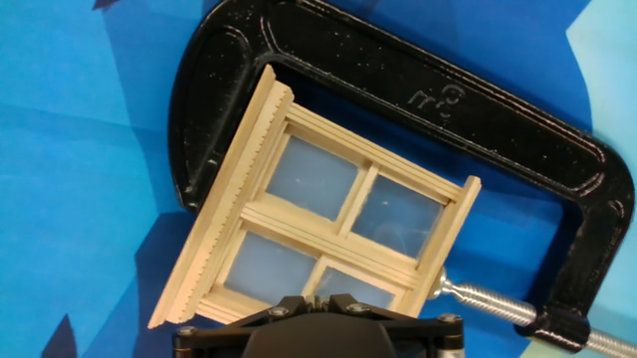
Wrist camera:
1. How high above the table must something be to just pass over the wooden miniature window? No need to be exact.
2 centimeters.
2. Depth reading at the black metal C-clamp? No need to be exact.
25 centimeters.
